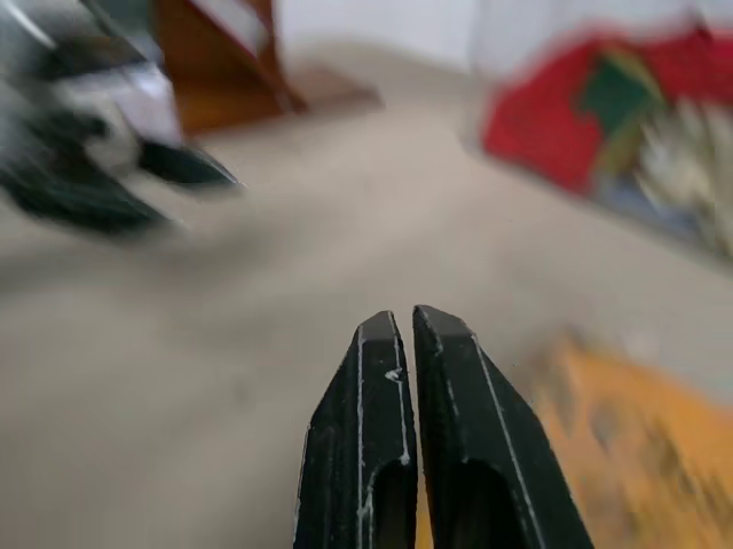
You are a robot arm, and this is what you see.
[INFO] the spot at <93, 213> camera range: 20.6 cm
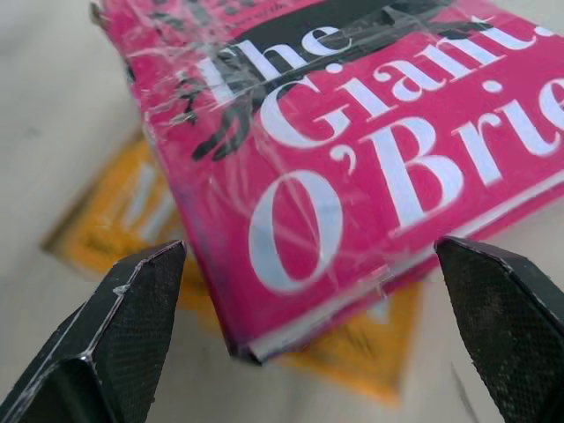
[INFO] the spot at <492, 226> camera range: 10.6 cm
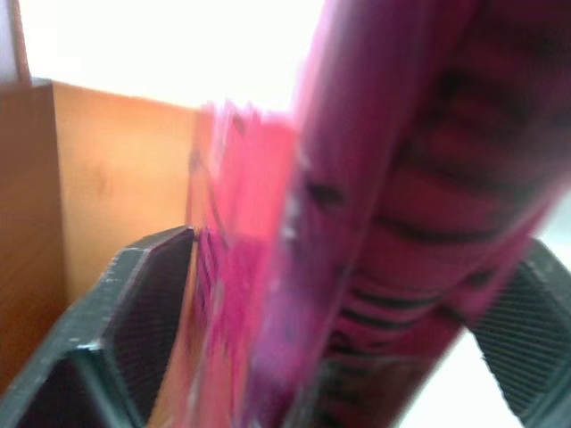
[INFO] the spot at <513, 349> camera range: 7.4 cm
